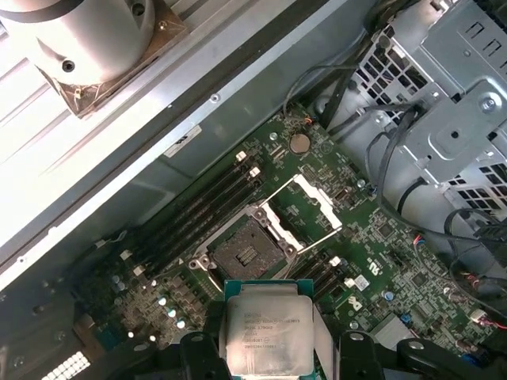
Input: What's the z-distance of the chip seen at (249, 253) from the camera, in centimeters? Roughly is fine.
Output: It's 31 cm away.
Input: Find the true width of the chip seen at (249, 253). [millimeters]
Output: About 56 mm.
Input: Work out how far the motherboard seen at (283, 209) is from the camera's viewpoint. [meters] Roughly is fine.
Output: The motherboard seen at (283, 209) sits about 0.32 m away.
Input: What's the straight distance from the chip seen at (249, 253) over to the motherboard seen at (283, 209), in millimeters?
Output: My estimate is 56 mm.
